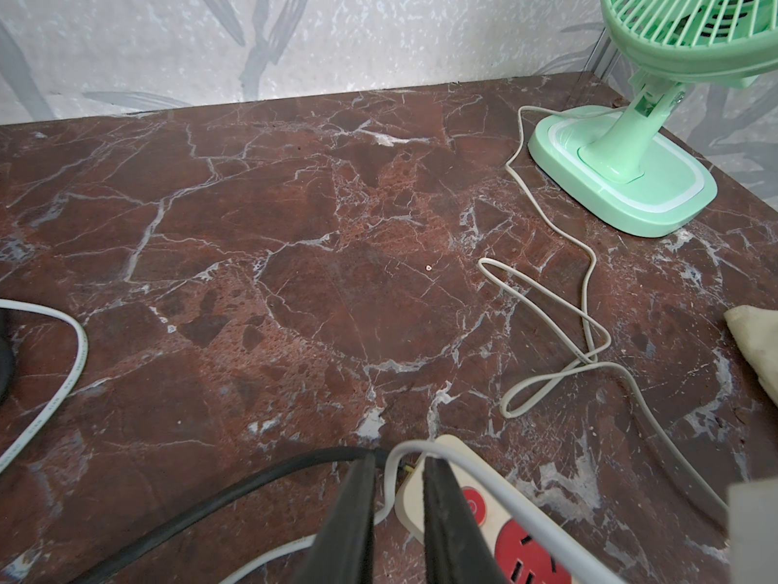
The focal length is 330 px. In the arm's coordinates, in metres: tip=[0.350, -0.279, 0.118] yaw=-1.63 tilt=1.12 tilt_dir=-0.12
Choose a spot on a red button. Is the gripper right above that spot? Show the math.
Red button: pixel (476, 495)
Spot straight below the gripper: (371, 513)
Offset right in the picture ≈ 0.049 m
Offset up in the picture ≈ 0.004 m
Picture right, in the arm's axes = (cos(yaw), sin(yaw)) = (cos(-1.63), sin(-1.63)) = (-0.059, -0.998)
Picture up, in the arm's axes = (-sin(yaw), cos(yaw)) = (0.998, -0.059)
Move = offset right · picture right + offset up · picture up = 0.049 · (-0.059, -0.998) + 0.004 · (0.998, -0.059) = (0.001, -0.049) m
Target = tip + move = (0.350, -0.279) + (0.001, -0.049) = (0.351, -0.328) m
Length of the move = √(0.001² + (-0.049)²) = 0.049 m
Lined up (within 0.02 m)? 0.049 ≥ 0.02, so no
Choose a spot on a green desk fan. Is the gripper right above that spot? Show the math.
Green desk fan: pixel (635, 179)
Spot straight below the gripper: (371, 513)
Offset right in the picture ≈ 0.279 m
Offset up in the picture ≈ 0.297 m
Picture right, in the arm's axes = (cos(yaw), sin(yaw)) = (cos(-1.63), sin(-1.63)) = (-0.059, -0.998)
Picture up, in the arm's axes = (-sin(yaw), cos(yaw)) = (0.998, -0.059)
Move = offset right · picture right + offset up · picture up = 0.279 · (-0.059, -0.998) + 0.297 · (0.998, -0.059) = (0.280, -0.296) m
Target = tip + move = (0.350, -0.279) + (0.280, -0.296) = (0.630, -0.575) m
Length of the move = √(0.280² + (-0.296)²) = 0.407 m
Lined up (within 0.02 m)? 0.407 ≥ 0.02, so no
